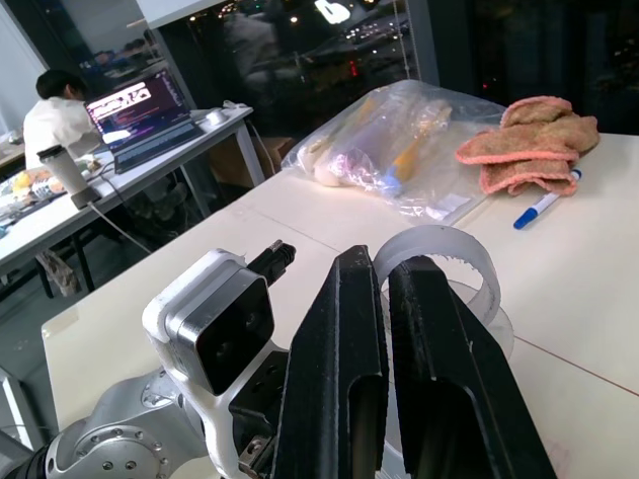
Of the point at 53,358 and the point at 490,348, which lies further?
the point at 53,358

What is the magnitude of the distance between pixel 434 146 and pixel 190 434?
558 mm

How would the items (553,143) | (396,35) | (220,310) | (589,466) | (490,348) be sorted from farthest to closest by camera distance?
(396,35), (553,143), (589,466), (220,310), (490,348)

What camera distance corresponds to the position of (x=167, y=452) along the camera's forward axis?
22.1 centimetres

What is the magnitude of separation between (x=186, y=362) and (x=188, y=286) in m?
0.029

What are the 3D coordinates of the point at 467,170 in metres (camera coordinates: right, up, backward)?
(0.216, 0.101, -0.582)

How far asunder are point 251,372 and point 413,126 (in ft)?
1.994

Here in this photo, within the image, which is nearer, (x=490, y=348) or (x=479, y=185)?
(x=490, y=348)

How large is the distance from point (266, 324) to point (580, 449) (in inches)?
9.99

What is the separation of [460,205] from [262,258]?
41.2cm

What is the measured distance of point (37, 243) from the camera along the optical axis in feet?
3.798

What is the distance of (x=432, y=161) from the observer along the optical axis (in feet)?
2.039

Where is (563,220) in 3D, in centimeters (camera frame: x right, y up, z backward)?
(28.3, 2.2, -46.1)

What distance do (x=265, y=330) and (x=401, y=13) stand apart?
1069 mm

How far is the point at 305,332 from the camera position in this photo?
0.229 feet

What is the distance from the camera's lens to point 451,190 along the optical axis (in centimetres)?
56.6

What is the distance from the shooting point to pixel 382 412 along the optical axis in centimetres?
6.2

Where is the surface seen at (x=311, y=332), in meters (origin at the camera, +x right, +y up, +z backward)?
(-0.001, -0.016, -0.069)

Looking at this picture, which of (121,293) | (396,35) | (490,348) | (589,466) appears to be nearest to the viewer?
(490,348)

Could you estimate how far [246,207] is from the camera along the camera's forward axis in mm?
753

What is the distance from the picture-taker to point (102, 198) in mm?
1273

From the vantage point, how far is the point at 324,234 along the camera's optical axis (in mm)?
594

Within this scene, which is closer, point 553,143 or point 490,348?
point 490,348
